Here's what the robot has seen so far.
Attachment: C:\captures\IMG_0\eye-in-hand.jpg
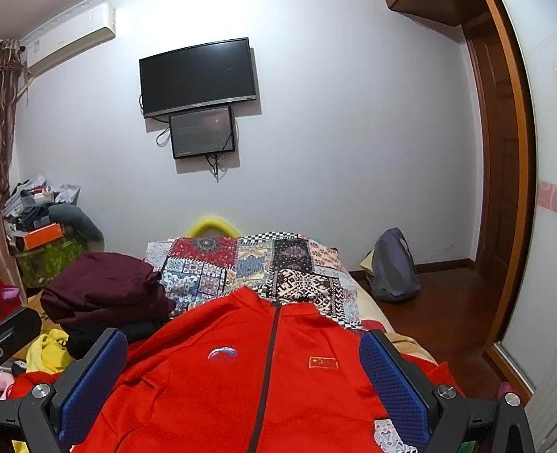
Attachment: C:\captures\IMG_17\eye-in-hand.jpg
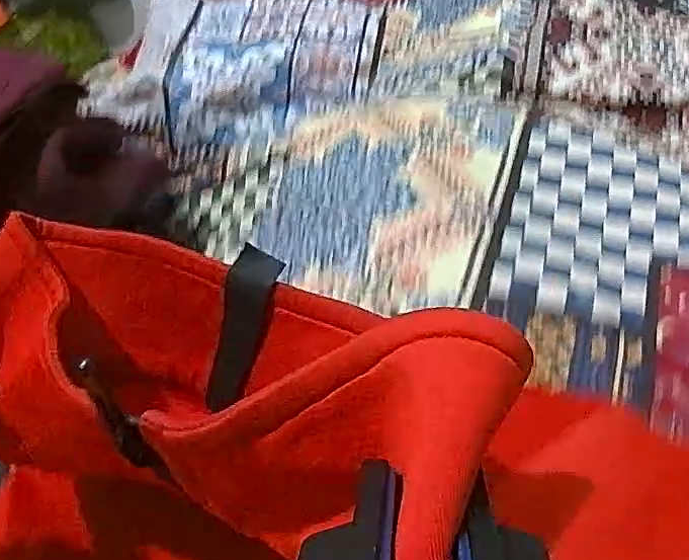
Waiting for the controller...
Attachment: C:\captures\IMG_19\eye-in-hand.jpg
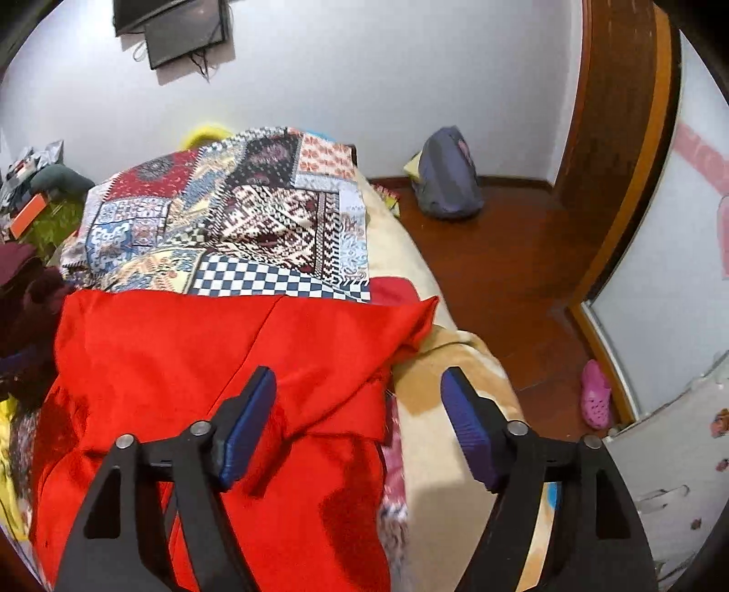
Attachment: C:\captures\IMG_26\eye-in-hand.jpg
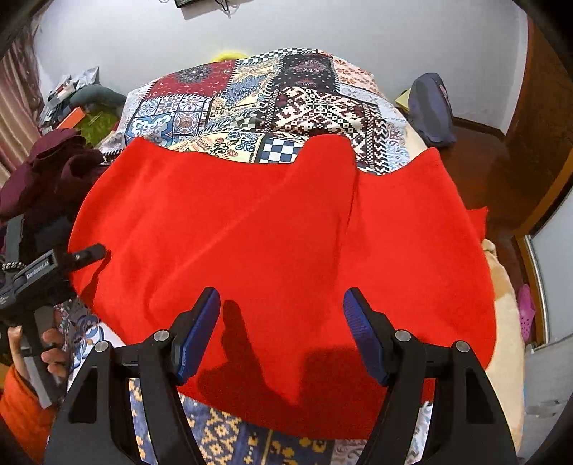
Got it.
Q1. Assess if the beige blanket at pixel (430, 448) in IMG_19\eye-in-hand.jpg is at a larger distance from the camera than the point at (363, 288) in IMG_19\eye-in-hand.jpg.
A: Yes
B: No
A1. B

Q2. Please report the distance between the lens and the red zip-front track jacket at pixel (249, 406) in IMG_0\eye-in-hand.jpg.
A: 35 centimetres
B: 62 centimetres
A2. A

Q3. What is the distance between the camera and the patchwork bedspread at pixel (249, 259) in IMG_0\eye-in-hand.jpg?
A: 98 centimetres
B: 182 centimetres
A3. A

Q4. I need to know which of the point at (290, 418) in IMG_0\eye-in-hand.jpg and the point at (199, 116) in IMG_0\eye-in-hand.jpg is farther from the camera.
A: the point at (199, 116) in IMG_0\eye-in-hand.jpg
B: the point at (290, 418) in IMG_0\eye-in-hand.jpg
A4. A

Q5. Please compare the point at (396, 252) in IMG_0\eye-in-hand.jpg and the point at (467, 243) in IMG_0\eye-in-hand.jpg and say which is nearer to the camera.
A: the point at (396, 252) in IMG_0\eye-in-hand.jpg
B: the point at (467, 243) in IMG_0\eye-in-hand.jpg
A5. A

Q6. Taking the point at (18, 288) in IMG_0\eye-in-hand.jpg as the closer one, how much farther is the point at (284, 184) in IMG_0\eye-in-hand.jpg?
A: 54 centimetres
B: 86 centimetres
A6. B

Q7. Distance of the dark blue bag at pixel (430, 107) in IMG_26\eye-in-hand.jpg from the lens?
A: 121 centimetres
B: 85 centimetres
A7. B

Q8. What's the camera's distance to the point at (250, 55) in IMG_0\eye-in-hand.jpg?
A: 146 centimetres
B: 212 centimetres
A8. A

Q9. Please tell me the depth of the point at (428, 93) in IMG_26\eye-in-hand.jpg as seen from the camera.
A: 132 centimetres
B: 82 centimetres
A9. B

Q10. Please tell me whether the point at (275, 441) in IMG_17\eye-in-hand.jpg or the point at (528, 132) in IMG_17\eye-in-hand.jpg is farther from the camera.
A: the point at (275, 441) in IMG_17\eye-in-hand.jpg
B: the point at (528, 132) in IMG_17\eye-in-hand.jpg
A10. B

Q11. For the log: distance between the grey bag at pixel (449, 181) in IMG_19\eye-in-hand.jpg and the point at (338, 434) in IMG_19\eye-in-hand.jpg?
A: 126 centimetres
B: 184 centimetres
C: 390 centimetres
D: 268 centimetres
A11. A

